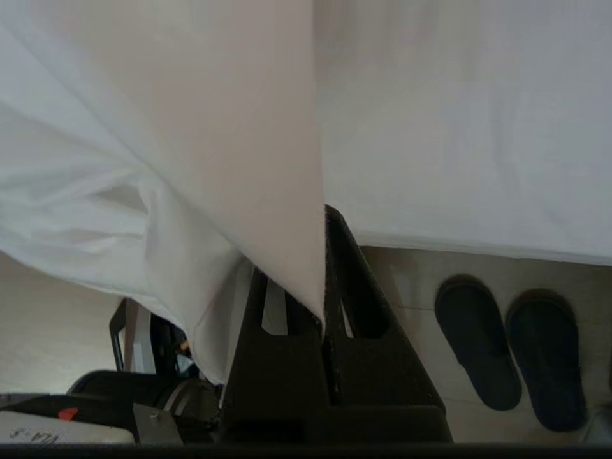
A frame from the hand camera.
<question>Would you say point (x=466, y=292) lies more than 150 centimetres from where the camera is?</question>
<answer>no</answer>
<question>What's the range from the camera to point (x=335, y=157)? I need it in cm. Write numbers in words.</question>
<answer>thirty-one centimetres</answer>
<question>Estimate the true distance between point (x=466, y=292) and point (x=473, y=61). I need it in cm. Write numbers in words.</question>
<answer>sixty-eight centimetres</answer>
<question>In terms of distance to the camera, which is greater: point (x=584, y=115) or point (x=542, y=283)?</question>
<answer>point (x=542, y=283)</answer>
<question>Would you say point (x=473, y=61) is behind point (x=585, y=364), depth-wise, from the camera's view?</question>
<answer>no</answer>
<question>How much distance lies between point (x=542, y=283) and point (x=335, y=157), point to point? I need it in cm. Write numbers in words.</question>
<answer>seventy-two centimetres</answer>
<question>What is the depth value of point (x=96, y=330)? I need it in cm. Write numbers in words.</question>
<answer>one hundred twenty-one centimetres</answer>
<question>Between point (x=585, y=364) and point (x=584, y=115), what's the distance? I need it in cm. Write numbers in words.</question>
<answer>seventy-eight centimetres</answer>
